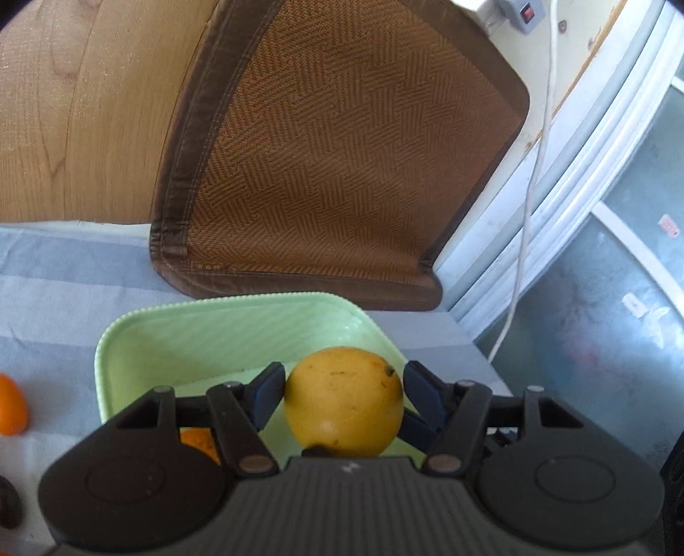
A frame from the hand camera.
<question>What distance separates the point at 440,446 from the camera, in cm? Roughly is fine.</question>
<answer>6cm.</answer>
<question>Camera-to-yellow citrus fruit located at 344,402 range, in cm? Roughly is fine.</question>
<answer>13cm.</answer>
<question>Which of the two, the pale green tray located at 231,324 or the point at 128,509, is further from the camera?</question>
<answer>The pale green tray located at 231,324.</answer>
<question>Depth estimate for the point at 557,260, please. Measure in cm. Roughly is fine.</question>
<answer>39cm.</answer>
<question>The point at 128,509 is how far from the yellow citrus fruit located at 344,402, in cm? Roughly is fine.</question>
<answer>10cm.</answer>
